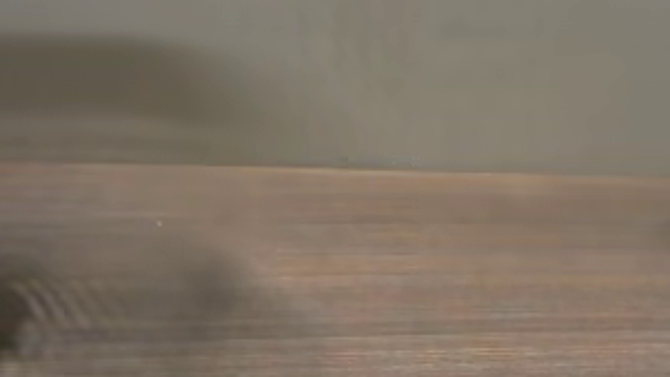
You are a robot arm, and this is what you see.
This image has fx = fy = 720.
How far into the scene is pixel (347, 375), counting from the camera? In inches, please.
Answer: 14.5 inches.
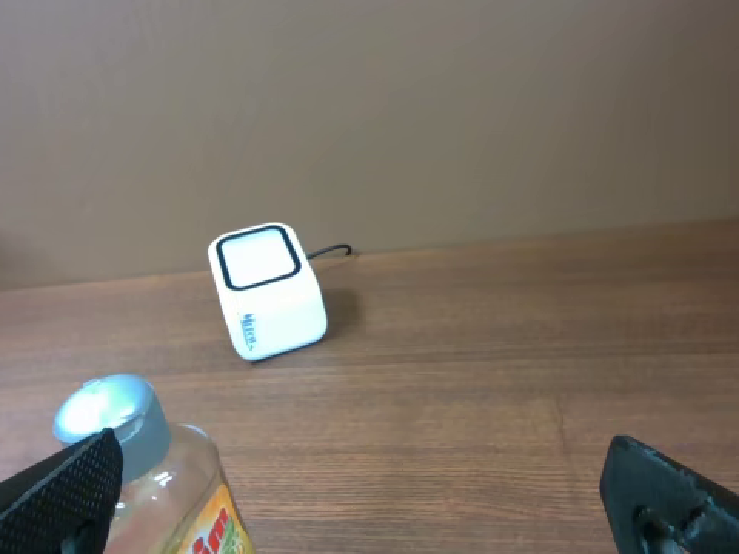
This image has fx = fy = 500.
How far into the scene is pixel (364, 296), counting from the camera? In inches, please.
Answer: 21.2 inches.
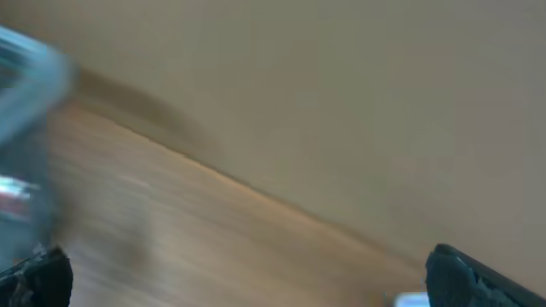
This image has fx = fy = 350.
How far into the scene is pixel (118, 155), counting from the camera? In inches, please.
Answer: 24.0 inches.
